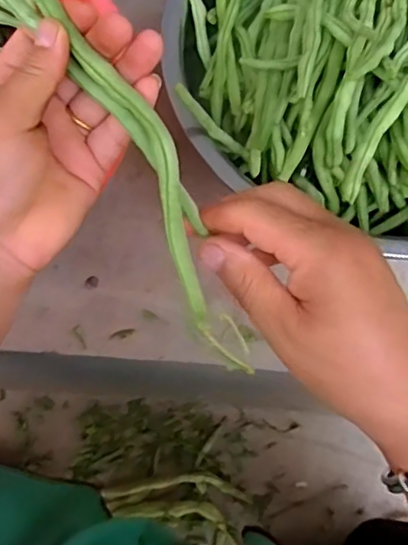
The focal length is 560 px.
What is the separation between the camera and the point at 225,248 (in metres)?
0.27

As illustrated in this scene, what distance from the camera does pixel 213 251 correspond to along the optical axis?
266 mm

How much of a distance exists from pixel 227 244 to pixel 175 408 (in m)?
0.51

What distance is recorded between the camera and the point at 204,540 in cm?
70.6

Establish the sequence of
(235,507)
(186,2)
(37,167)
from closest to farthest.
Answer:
(37,167)
(186,2)
(235,507)

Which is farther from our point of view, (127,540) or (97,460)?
(97,460)

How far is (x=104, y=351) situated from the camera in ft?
1.59

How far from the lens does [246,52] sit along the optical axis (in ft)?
1.54

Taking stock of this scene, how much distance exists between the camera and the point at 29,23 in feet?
0.80

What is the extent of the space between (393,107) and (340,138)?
4.3 cm

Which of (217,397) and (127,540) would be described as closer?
(127,540)

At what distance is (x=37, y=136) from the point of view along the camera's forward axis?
233 millimetres

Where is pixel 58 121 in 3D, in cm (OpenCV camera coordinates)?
(-6.9, -7.2, 25.5)

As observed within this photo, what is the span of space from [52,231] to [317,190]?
0.877 ft

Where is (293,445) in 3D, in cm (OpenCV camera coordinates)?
(10.8, 21.1, 73.6)

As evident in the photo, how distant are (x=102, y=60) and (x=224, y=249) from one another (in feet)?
0.34

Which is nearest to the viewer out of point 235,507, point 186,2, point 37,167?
point 37,167

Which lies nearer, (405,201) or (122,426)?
(405,201)

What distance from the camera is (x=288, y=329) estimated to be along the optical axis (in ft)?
0.82

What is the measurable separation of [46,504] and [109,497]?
0.652 feet

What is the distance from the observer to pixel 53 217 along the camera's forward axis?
0.816 feet

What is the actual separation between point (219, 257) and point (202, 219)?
0.02 m

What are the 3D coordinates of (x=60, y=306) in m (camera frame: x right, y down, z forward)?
(-0.125, 0.029, 0.484)
